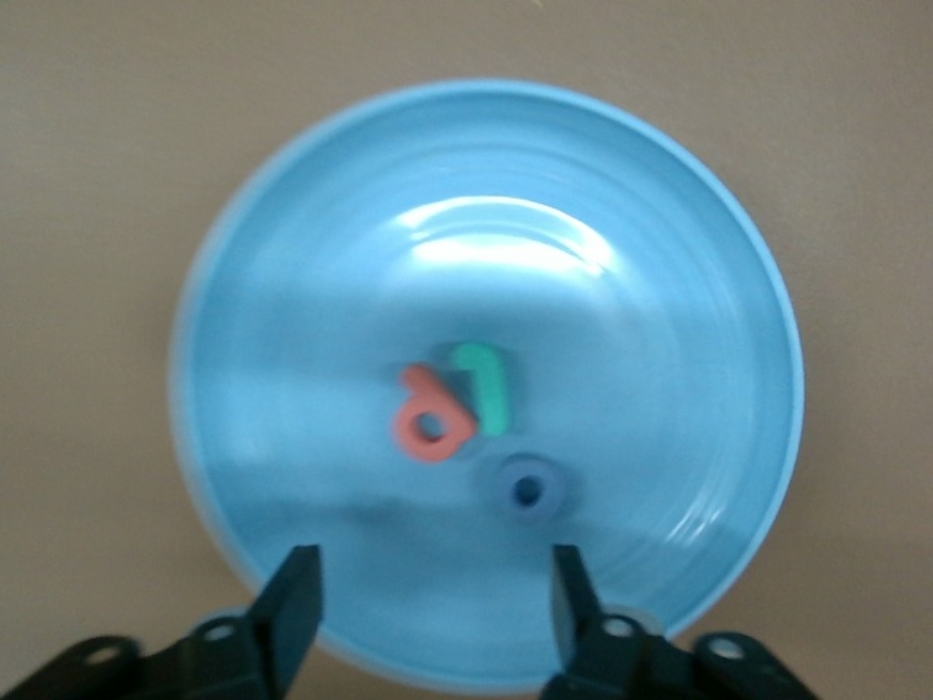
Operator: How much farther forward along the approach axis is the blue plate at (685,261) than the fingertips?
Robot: 2.3 cm
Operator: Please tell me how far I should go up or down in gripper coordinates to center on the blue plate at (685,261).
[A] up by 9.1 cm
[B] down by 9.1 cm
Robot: [A]
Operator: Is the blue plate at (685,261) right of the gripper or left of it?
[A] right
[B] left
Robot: [A]
